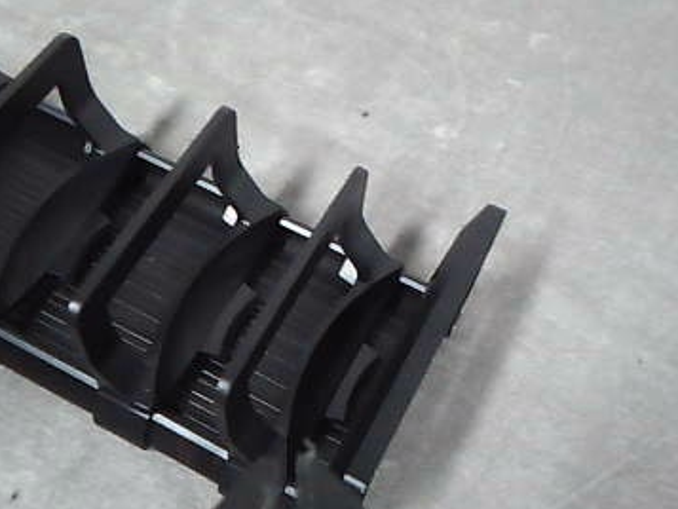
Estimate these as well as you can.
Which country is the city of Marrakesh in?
Marrakesh is in Morocco.
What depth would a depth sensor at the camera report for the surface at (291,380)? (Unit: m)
0.323
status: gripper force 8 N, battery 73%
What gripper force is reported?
8 N
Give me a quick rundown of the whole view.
A black rack with several upright dividers runs diagonally from the left side to the lower middle. The slots between the dividers look empty. The rest of the view is a pale grey surface with soft shadows and a few dark specks.
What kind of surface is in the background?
It's a plain, light grey surface with faint mottling.
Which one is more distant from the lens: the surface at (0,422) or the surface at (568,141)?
surface at (568,141)
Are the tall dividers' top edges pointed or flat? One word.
Pointed
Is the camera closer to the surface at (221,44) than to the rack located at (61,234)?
no
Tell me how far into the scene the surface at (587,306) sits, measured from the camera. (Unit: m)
0.382
